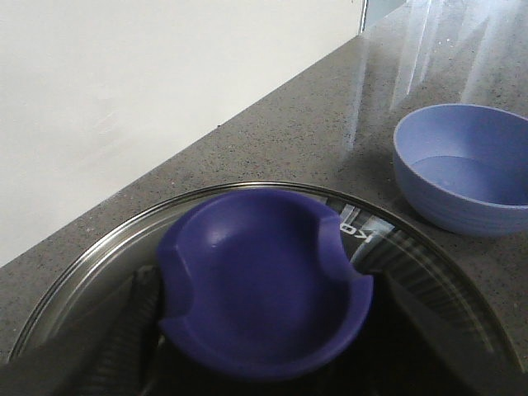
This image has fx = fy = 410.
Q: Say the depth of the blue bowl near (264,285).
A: 0.11 m.
